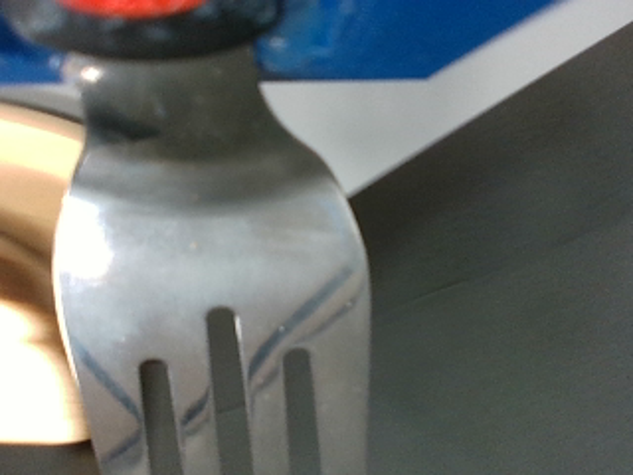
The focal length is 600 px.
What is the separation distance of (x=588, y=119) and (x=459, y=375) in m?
0.169

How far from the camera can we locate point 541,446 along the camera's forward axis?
0.300 metres

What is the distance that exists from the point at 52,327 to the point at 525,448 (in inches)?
8.93

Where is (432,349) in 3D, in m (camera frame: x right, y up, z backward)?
(0.061, -0.066, -0.347)

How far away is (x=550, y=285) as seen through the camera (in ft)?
1.086

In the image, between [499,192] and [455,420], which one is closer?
[455,420]

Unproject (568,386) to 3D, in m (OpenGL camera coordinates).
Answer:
(0.122, -0.076, -0.306)

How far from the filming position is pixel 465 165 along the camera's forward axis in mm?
384

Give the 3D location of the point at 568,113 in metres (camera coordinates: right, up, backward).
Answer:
(0.147, 0.073, -0.368)

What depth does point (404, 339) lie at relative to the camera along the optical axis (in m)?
0.358

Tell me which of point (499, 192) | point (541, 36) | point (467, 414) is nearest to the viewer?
point (541, 36)

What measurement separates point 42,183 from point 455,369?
23.5 centimetres

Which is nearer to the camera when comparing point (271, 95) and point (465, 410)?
point (271, 95)

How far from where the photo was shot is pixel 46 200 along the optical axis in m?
0.198

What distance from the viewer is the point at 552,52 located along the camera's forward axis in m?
0.196

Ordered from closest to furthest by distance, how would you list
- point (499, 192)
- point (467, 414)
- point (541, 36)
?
1. point (541, 36)
2. point (467, 414)
3. point (499, 192)

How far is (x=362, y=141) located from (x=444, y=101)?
0.101 ft

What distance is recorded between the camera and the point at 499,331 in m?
0.334

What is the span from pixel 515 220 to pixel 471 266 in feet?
0.120

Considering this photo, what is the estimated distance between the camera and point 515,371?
1.056 feet

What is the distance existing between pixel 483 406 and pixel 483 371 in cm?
1.9

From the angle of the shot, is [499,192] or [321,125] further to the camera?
[499,192]

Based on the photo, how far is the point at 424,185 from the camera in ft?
1.283
